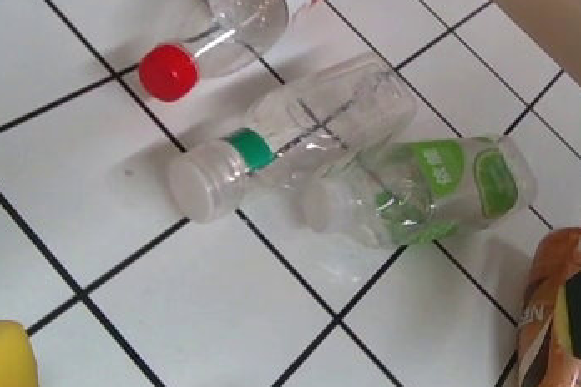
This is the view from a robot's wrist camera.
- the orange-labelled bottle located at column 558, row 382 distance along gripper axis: 20 centimeters
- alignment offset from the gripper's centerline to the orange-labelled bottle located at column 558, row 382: 12 centimeters to the right; 24 centimeters down
